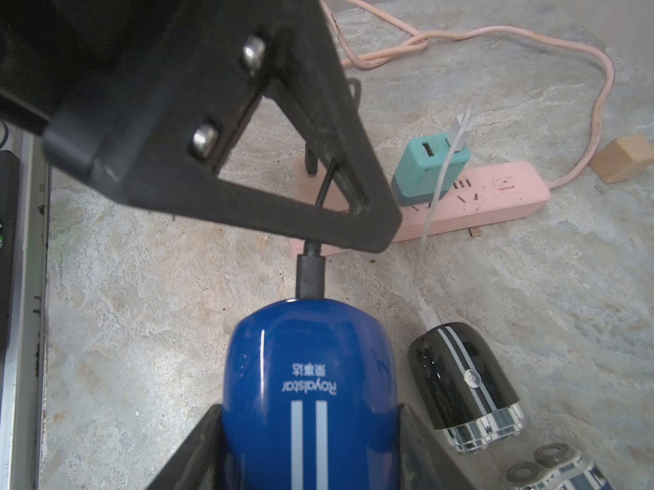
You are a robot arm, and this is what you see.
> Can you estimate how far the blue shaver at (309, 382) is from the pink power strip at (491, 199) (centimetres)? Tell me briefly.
Estimated: 23.6 cm.
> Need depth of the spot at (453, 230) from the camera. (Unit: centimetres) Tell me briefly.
26.0 cm.
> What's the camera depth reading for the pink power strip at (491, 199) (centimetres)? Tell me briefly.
Somewhere near 24.6 cm.
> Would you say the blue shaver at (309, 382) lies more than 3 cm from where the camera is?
yes
